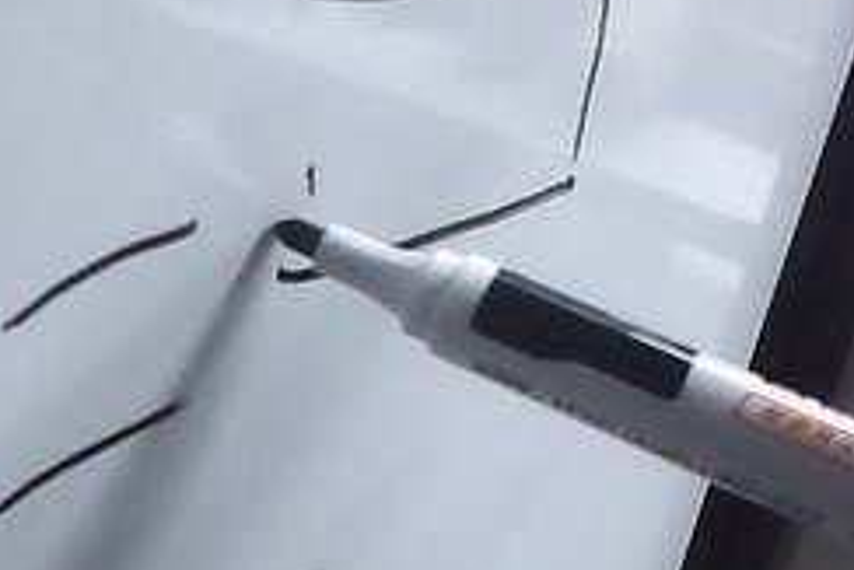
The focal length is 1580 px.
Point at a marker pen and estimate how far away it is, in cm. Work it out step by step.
Pixel: (708, 414)
Endpoints: (734, 489), (777, 389)
Span in the image = √((777 - 734)² + (489 - 389)²) = 109 px
Actual span ≈ 1.4 cm
Depth = focal length · actual span / span in the image = 1580 · 1.4 / 109 = 20.3 cm
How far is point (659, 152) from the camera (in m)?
0.30
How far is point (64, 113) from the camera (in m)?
0.18
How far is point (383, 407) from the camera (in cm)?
27.1
